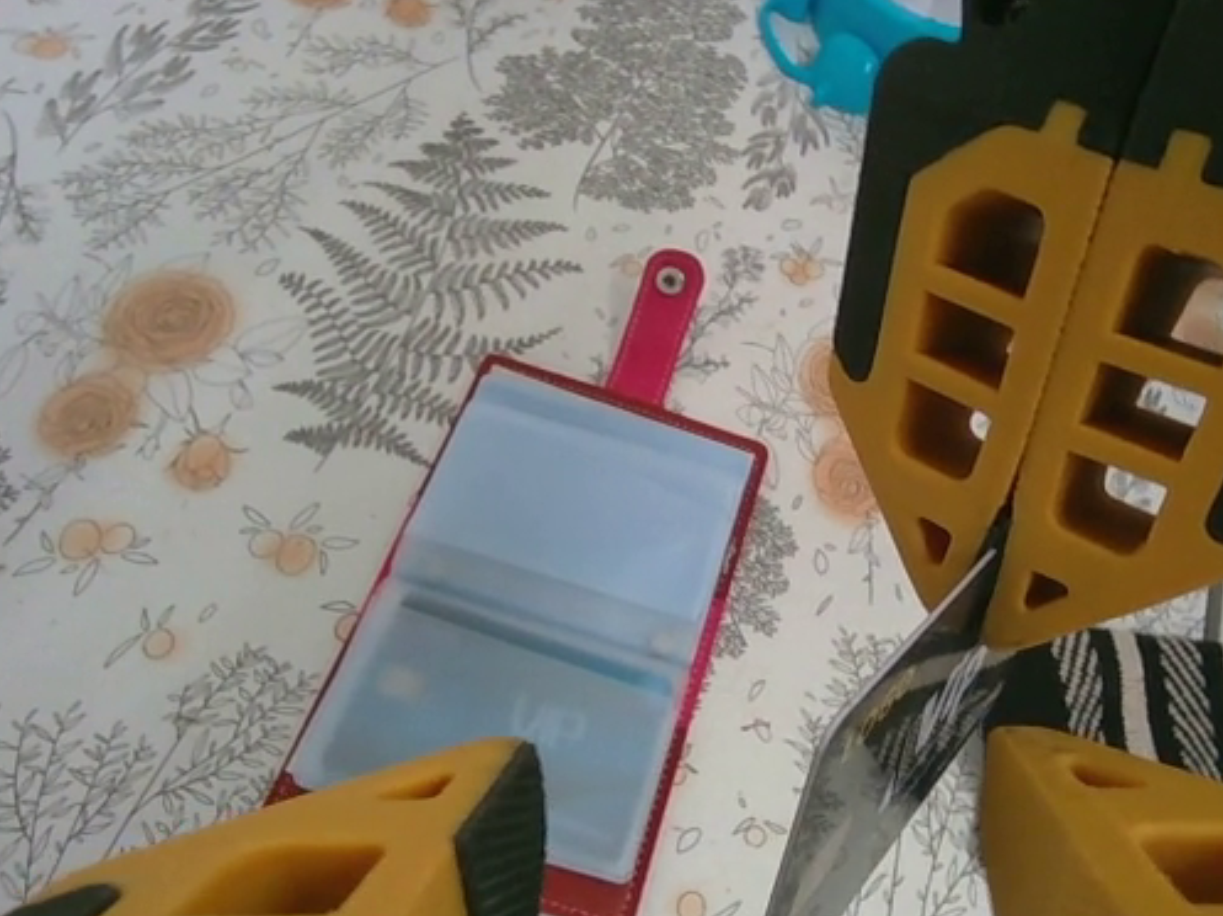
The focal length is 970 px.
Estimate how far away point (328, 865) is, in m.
0.07
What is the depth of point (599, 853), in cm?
26.4
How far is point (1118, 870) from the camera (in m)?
0.06
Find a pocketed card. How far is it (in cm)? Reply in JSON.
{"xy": [545, 606], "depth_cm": 29.4}
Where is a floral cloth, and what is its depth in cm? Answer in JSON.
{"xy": [321, 139], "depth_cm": 37.3}
